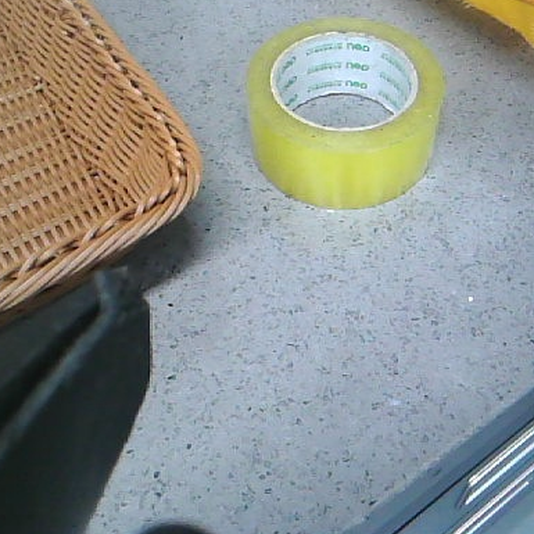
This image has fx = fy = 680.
Q: If this photo were flipped top-to-bottom, on which side would the brown wicker basket at (57, 156) appear, right or left?
A: left
Q: If the image were cropped to keep only x < width / 2, would the part of the brown wicker basket at (57, 156) be cut out?
A: no
